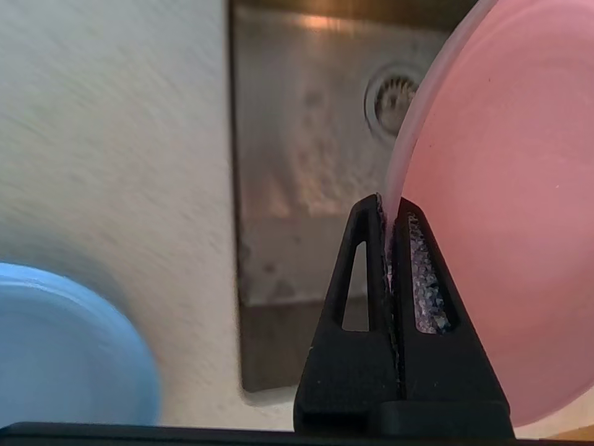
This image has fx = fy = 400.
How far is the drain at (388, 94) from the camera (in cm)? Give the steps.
True size ≈ 10.3 cm
Edge pixels: (372, 132), (402, 64)
Apparent size = √((402 - 372)² + (132 - 64)²) = 74 px
Distance = focal length × true size / apparent size = 400 × 10.3 / 74 = 55.7 cm
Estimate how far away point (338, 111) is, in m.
0.533
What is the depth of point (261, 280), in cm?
52.3
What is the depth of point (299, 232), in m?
0.534
